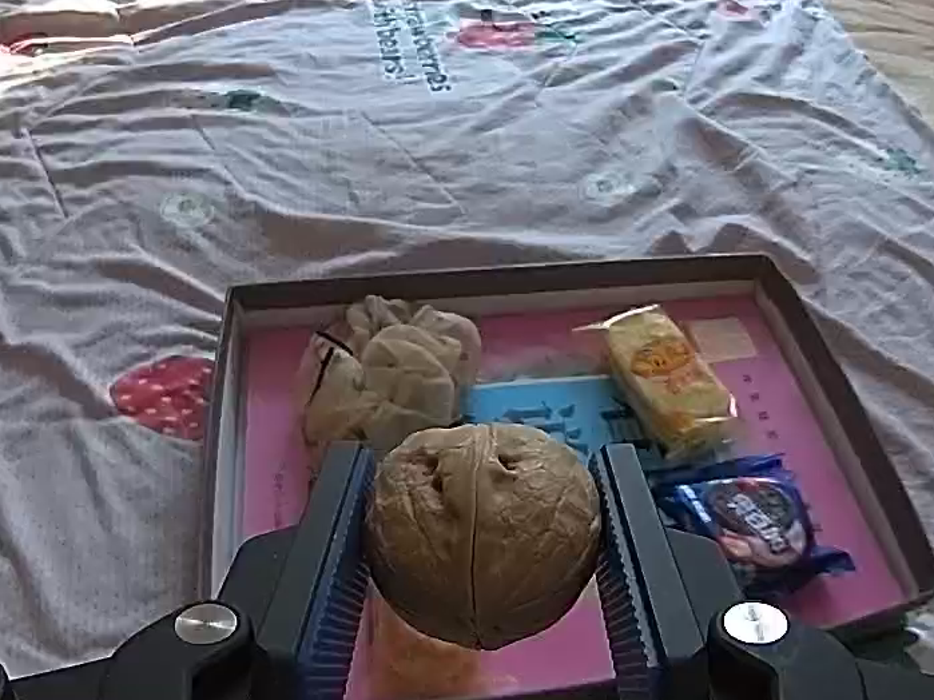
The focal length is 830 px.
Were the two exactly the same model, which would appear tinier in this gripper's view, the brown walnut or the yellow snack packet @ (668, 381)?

The yellow snack packet

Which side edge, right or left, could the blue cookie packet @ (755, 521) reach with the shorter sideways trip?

Right

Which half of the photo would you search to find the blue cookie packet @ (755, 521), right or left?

Right

